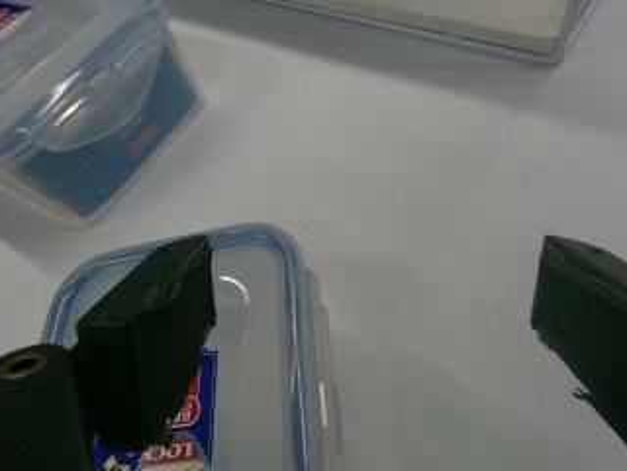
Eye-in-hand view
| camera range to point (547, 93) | 21 centimetres. |
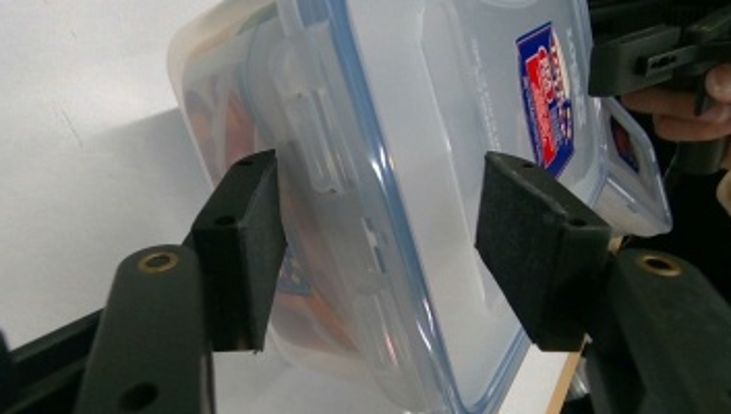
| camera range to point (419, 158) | 12 centimetres. |
